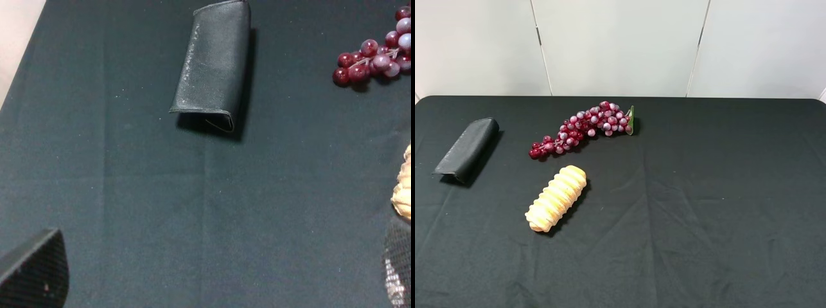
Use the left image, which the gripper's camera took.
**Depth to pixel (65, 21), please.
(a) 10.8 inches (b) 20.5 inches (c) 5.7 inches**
(b)

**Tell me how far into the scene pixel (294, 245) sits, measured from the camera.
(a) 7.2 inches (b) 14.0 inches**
(b)

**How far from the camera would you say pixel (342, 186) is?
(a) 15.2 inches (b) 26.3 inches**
(a)

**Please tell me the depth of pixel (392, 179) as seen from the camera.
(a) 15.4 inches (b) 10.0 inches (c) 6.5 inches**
(a)

